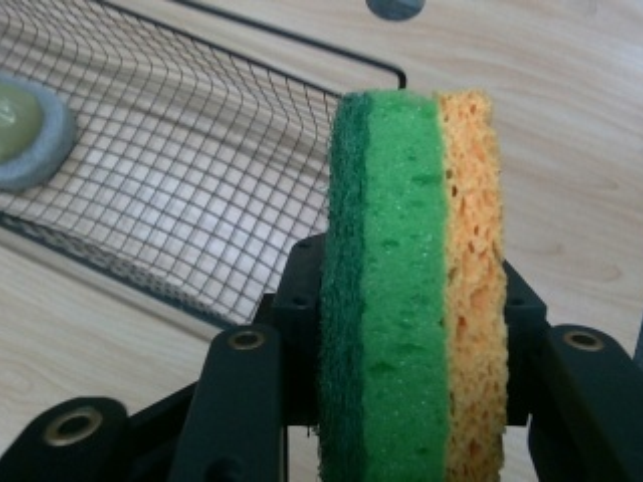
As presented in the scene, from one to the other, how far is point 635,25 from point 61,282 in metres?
0.477

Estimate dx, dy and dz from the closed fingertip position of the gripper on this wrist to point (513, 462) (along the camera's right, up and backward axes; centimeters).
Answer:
(9.9, -12.8, -14.3)

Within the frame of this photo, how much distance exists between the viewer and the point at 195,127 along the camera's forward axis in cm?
33.5

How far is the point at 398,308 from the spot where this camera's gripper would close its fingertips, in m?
0.049

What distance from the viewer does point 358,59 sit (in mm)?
338

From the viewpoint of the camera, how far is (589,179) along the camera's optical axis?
0.984ft

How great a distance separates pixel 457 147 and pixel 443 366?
0.034m

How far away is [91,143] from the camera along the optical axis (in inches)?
13.35

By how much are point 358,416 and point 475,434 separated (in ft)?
0.057

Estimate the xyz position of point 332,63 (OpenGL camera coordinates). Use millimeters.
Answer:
(9, 140, -342)

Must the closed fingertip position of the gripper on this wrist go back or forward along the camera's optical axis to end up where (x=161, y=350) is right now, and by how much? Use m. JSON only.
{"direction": "forward", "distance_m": 0.181}

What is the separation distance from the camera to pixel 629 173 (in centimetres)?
29.9

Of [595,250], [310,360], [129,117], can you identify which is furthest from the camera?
[129,117]

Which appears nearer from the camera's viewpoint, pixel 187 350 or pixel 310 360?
pixel 310 360

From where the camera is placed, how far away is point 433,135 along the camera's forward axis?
0.069 m

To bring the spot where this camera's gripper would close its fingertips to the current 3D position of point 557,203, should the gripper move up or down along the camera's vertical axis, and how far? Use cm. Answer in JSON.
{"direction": "up", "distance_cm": 3.3}

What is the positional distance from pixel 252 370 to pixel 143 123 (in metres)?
0.320

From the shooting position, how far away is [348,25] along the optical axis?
35.2 cm

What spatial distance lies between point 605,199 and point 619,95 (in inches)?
3.52

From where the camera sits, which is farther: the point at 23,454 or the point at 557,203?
the point at 557,203

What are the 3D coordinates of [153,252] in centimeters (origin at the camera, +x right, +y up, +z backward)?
(-11.5, -0.8, -31.1)

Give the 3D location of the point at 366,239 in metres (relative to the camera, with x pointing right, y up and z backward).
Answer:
(0.007, 0.000, -0.064)

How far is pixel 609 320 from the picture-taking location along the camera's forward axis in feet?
0.895

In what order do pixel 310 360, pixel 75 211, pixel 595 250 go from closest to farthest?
pixel 310 360 < pixel 595 250 < pixel 75 211

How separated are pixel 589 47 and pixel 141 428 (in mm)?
400

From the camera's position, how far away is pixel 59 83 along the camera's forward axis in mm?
357

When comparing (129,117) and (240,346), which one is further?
(129,117)
